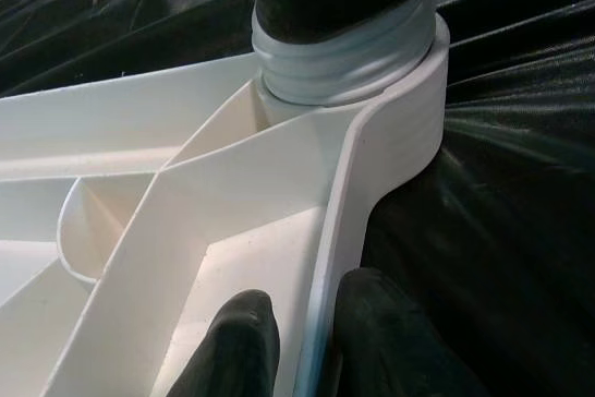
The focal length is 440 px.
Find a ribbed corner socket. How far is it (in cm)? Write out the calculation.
Position in the image: (344, 56)
Edge pixels: (254, 49), (429, 49)
Size in pixels = 429 - 254 = 175 px
Real size: about 5.1 cm
Distance = focal length * real size / size in pixels = 440 * 5.1 / 175 = 12.8 cm
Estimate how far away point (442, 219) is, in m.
0.14
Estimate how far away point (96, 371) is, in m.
0.12
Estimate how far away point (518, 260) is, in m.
0.12
